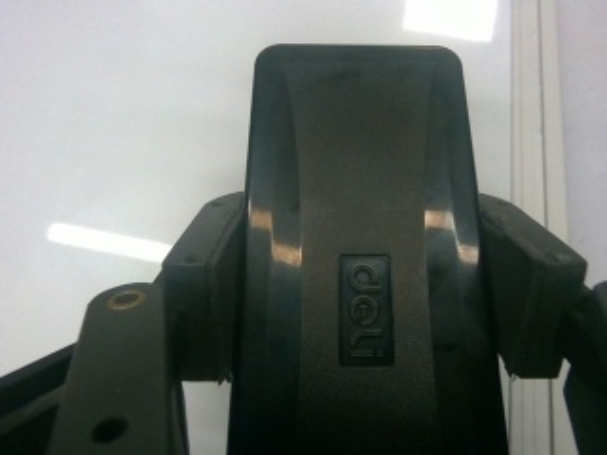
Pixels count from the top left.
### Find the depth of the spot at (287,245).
Around 0.08 meters

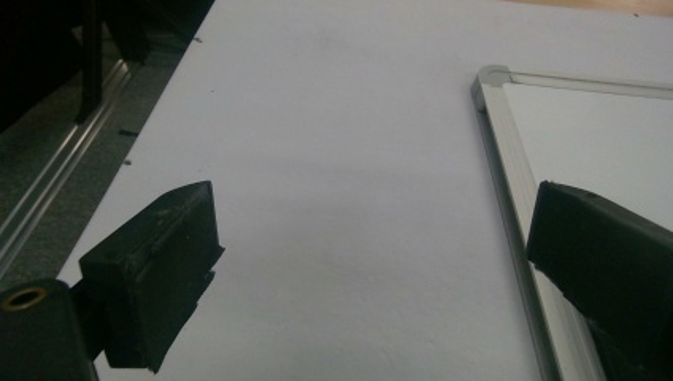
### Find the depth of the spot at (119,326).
Around 0.06 meters

